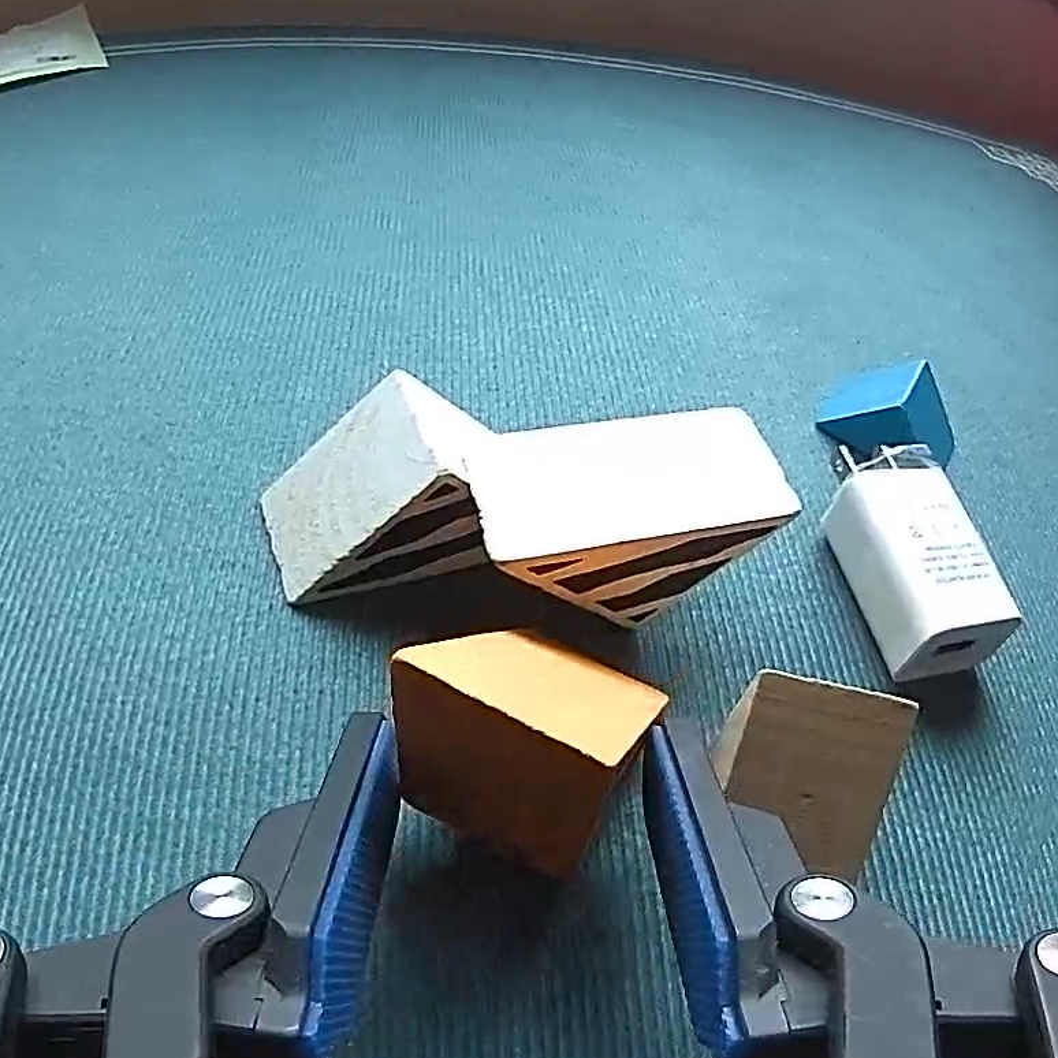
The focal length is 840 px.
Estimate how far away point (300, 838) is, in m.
0.09
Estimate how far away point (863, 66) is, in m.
0.48
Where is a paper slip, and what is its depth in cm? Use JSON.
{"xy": [62, 44], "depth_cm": 35.4}
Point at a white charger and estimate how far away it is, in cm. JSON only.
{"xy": [912, 557], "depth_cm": 15.9}
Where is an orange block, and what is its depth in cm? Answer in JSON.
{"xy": [517, 736], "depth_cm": 9.8}
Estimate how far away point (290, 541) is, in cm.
16.2
